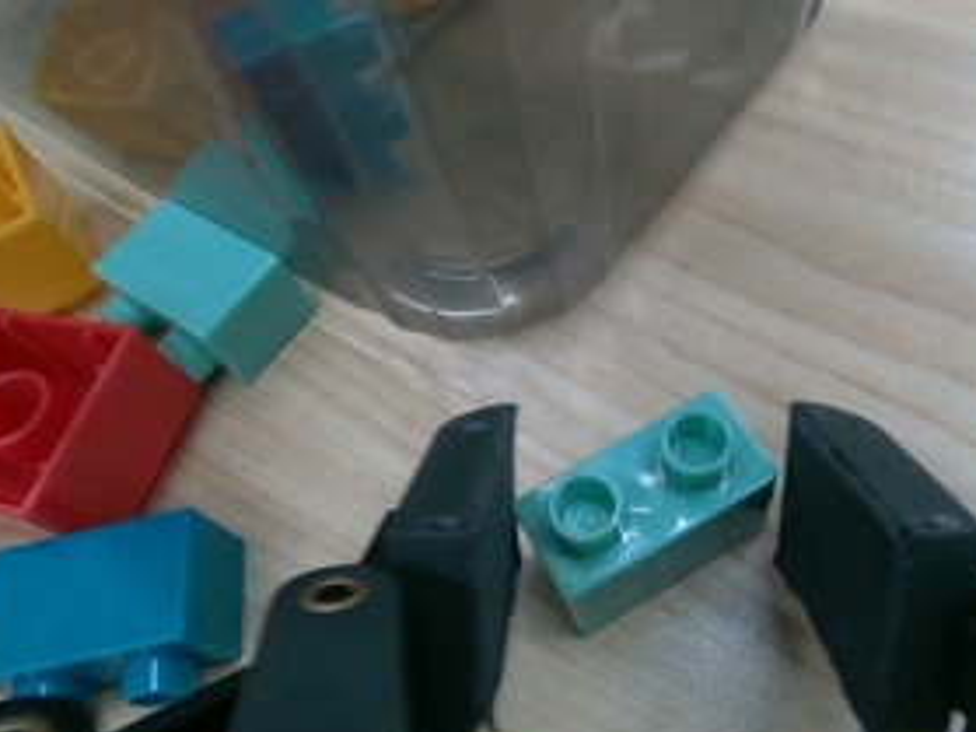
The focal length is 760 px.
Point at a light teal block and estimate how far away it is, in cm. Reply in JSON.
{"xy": [208, 288], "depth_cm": 12.9}
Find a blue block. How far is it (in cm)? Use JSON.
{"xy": [110, 604], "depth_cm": 10.3}
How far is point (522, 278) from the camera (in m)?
0.122
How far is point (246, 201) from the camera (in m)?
0.118
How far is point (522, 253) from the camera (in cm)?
11.6
